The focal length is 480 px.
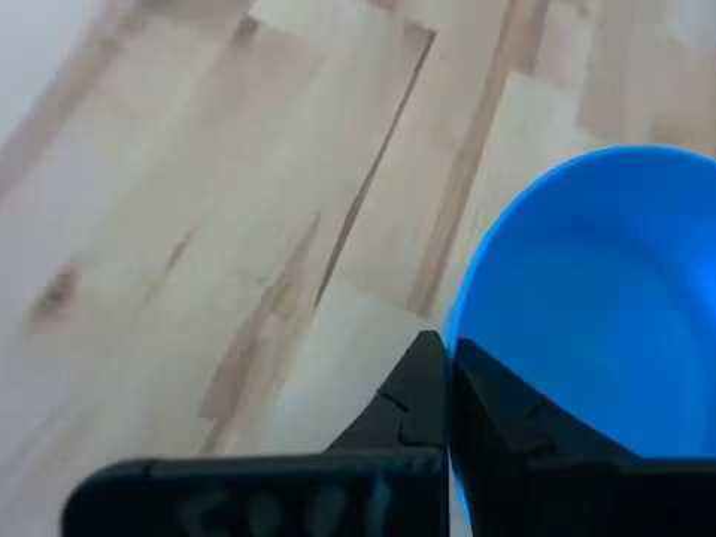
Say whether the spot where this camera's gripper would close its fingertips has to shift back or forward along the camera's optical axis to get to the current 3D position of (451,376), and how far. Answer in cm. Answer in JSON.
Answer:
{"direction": "back", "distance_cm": 2.1}

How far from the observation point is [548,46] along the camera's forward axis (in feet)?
0.880

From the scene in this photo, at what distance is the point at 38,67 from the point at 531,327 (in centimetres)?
21.7

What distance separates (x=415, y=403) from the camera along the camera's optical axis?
0.072m

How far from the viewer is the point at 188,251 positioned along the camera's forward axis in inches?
7.47

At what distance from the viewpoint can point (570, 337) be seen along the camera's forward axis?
13.6cm

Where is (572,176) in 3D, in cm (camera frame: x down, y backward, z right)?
(-2.4, -11.9, 5.5)

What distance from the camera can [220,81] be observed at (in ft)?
0.726

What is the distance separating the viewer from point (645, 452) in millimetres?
132

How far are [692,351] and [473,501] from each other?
104 millimetres

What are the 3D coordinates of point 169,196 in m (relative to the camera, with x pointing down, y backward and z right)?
(-0.028, -0.197, -0.073)

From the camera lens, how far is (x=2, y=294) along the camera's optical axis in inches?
6.86

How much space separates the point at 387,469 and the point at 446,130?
21.8cm

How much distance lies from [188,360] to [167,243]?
45 mm

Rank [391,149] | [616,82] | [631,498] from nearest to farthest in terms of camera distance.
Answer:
[631,498]
[391,149]
[616,82]

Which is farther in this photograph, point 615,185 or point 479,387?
point 615,185

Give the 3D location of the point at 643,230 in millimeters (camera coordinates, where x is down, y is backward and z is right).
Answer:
(-11, -136, 85)

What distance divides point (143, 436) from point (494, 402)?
133 mm

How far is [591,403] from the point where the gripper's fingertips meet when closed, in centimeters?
5.6

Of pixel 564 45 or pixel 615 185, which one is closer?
pixel 615 185

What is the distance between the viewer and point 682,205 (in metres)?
0.127

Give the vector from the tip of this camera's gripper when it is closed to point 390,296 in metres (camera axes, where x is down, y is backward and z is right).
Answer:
(-0.009, -0.088, -0.008)

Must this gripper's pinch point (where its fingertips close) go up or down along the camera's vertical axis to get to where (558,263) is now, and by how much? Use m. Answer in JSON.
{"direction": "up", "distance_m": 0.022}

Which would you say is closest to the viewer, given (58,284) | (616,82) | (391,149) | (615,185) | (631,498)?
(631,498)

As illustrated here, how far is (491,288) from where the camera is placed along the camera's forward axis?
0.426 feet

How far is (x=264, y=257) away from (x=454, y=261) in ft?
0.258

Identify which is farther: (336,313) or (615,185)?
(336,313)
